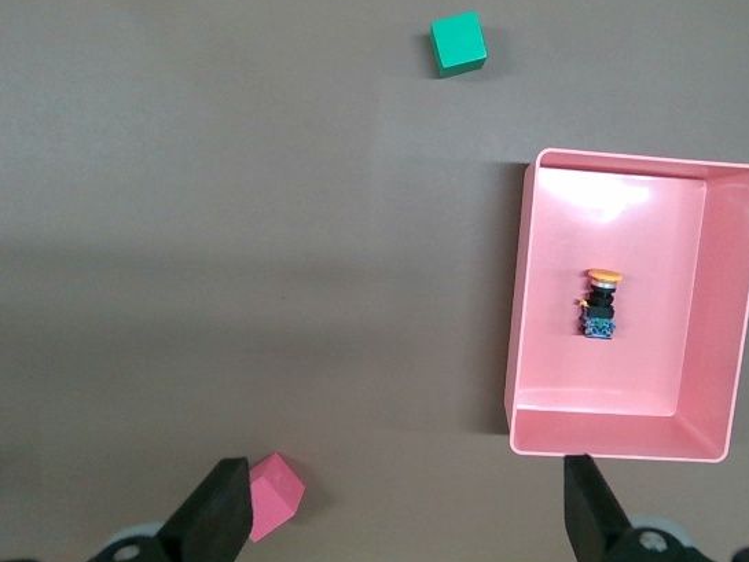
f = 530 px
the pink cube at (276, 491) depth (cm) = 61
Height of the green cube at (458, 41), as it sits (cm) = 5
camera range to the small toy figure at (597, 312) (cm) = 63
